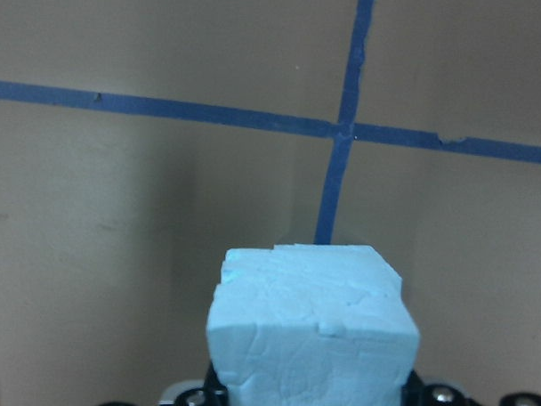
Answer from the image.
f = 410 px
Give me the range from the camera to the surface at <359, 298>.
=> 12.0 cm.
Report the depth value at the surface at <291, 378>.
=> 11.0 cm.
camera to the surface at <166, 377> longer than camera to the surface at <484, 11>?
=> Yes.
How far into the scene is the surface at <455, 242>, counting from the camera?
=> 24.4 cm.
What's the distance from my viewpoint to the surface at <261, 52>?
=> 21.9 cm.
Estimate depth: the surface at <214, 165>.
=> 23.0 cm.
how far is it the surface at <291, 378> to the surface at <359, 298>
=> 3.0 cm.
